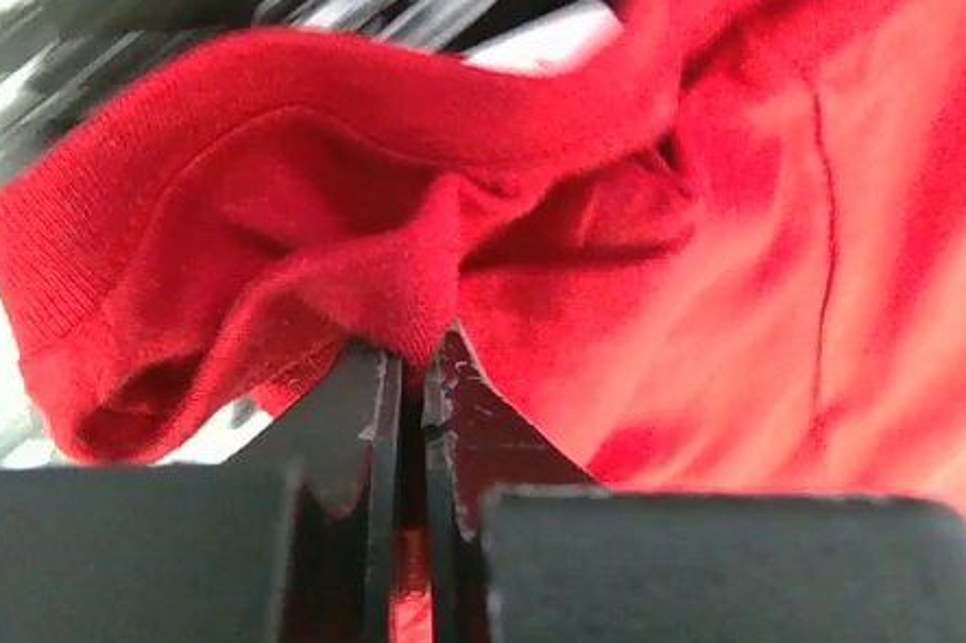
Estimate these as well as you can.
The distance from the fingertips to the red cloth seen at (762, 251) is 7.4 cm.
